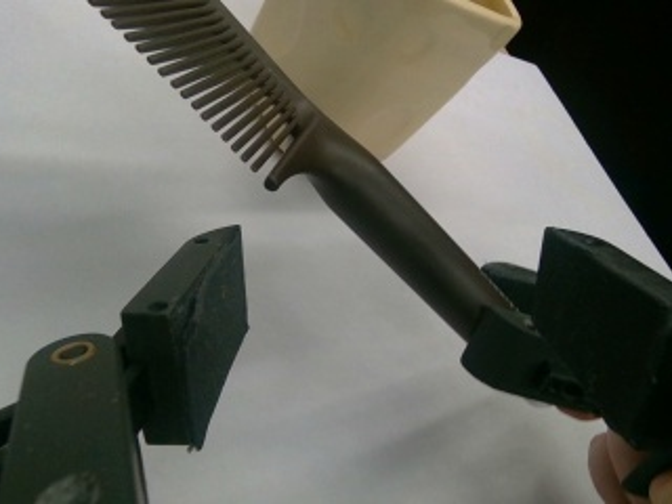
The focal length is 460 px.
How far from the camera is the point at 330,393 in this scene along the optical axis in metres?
0.193

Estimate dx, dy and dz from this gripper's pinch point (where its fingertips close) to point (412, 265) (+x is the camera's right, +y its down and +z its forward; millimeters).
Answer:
(9, 2, 15)

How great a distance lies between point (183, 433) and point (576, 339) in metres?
0.073

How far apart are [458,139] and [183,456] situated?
0.307 m

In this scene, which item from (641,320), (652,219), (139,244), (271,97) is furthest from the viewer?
(652,219)

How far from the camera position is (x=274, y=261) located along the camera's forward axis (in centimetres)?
21.1

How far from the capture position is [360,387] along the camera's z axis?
20.3 cm

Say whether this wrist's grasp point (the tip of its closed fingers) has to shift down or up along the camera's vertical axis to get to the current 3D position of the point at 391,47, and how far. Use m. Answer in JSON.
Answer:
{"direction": "up", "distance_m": 0.084}

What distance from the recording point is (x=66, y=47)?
206 millimetres

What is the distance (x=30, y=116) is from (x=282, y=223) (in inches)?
4.38

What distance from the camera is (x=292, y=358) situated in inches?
7.54

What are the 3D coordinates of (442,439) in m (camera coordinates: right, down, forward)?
(0.050, 0.088, 0.213)

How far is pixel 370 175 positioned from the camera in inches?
4.89

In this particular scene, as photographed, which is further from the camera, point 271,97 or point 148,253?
point 148,253

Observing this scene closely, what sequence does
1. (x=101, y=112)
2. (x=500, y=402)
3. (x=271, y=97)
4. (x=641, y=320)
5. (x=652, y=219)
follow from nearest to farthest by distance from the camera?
1. (x=641, y=320)
2. (x=271, y=97)
3. (x=101, y=112)
4. (x=500, y=402)
5. (x=652, y=219)

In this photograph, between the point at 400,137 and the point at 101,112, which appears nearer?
the point at 101,112

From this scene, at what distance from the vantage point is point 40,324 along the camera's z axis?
14.8cm

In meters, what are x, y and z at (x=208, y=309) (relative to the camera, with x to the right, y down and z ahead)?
(-0.022, 0.010, 0.078)

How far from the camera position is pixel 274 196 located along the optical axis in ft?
0.757

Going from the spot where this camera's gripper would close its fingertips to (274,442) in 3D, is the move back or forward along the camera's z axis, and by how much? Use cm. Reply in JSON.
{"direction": "forward", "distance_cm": 5.9}

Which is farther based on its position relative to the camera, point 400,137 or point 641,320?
point 400,137

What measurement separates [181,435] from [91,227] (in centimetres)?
12.7

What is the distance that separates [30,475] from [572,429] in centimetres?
29.2

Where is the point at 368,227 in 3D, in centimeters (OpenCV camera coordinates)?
(0.9, -0.7, 12.6)

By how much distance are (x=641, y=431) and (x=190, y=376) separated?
7.3 centimetres

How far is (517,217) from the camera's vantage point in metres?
0.358

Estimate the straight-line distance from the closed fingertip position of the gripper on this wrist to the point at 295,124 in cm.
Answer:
4.2
